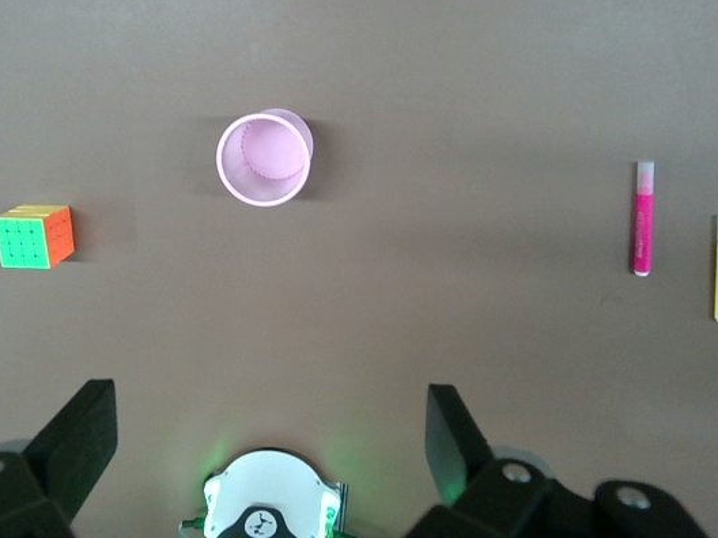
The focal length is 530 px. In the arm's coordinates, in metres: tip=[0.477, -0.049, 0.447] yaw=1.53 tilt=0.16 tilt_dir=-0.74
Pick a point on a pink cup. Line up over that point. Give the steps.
Pink cup: at (265, 150)
Spot straight below the gripper: (337, 188)
Offset right in the image ≈ -0.079 m
Offset up in the image ≈ 0.045 m
Image right, in the arm's axes = (cos(yaw), sin(yaw)) = (cos(1.53), sin(1.53)) = (0.041, 0.999)
Image up, in the arm's axes = (-sin(yaw), cos(yaw)) = (-0.999, 0.041)
Move = offset right × image right + offset up × image up = -0.079 × (0.041, 0.999) + 0.045 × (-0.999, 0.041) = (-0.048, -0.077) m
Target = tip + move = (0.477, -0.049) + (-0.048, -0.077) = (0.429, -0.126) m
Length of the move = √((-0.048)² + (-0.077)²) = 0.091 m
Lined up already (within 0.02 m)? 0.091 ≥ 0.02, so no
